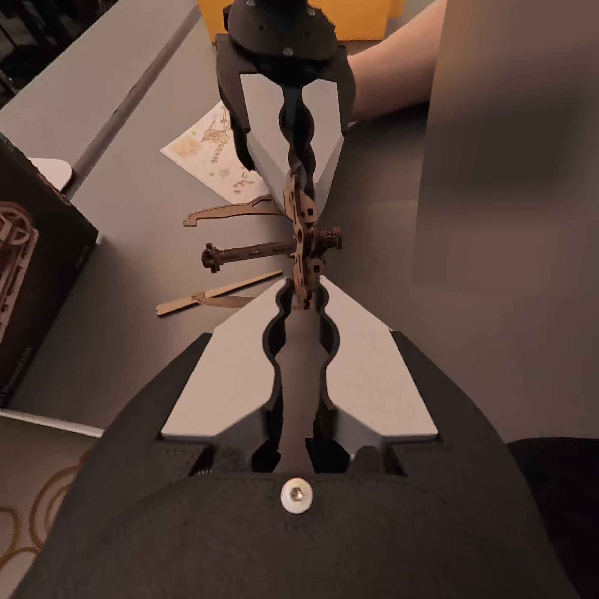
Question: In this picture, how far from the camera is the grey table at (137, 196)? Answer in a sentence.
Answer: The estimated depth of the grey table at (137, 196) from the camera is 28.6cm.

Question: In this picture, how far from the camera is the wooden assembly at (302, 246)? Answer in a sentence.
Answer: The estimated depth of the wooden assembly at (302, 246) from the camera is 14.6cm.

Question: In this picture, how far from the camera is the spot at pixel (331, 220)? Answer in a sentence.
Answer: The estimated depth of the spot at pixel (331, 220) from the camera is 26.1cm.

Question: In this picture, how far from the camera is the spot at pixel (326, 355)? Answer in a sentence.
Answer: The estimated depth of the spot at pixel (326, 355) from the camera is 20.0cm.

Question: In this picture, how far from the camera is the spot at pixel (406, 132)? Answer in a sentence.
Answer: The estimated depth of the spot at pixel (406, 132) from the camera is 31.7cm.

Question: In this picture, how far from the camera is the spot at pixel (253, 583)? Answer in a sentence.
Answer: The estimated depth of the spot at pixel (253, 583) from the camera is 4.0cm.

